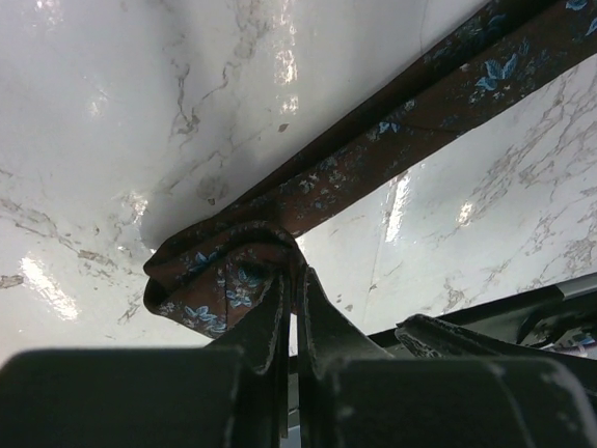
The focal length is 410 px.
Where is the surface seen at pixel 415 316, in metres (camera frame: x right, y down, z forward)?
(0.049, 0.039, 0.171)

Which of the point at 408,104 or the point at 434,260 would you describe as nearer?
the point at 408,104

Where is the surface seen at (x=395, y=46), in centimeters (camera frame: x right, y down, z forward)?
(3.3, -6.0, 13.7)

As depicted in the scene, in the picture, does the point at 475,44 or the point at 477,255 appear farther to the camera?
the point at 477,255

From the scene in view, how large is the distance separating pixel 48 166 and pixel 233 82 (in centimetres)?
6.7

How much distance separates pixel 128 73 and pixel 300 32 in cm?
5.3

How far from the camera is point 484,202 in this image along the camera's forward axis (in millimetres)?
217

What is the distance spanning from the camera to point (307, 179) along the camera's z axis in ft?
0.508

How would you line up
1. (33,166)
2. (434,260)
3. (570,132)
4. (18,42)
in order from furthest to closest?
(434,260), (570,132), (33,166), (18,42)

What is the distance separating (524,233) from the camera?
10.02 inches

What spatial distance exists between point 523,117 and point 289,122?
0.108m

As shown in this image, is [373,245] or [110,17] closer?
[110,17]

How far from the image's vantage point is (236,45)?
0.123m

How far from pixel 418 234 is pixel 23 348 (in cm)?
21.2

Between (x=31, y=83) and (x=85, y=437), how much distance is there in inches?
4.62

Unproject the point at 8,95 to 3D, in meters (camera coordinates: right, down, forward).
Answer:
(-0.083, -0.037, 0.116)

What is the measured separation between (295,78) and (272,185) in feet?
0.144

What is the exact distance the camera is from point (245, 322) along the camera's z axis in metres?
0.094

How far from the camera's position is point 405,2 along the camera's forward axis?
12.8cm

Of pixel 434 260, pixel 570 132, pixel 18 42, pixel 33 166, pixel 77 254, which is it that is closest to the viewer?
pixel 18 42

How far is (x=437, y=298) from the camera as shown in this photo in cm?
28.7

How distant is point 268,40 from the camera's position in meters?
0.125

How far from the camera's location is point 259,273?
0.505ft
